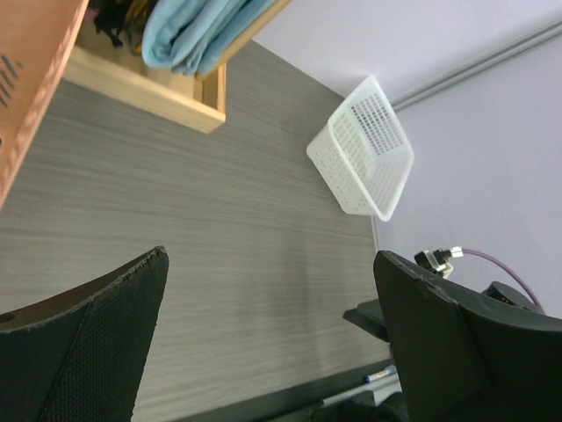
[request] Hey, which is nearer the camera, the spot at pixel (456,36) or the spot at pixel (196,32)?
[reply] The spot at pixel (196,32).
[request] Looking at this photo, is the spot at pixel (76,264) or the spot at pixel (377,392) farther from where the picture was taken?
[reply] The spot at pixel (377,392).
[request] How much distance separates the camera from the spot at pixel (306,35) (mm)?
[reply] 765 millimeters.
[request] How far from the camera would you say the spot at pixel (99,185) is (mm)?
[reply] 447 millimeters.
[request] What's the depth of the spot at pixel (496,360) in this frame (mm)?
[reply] 69 millimeters.
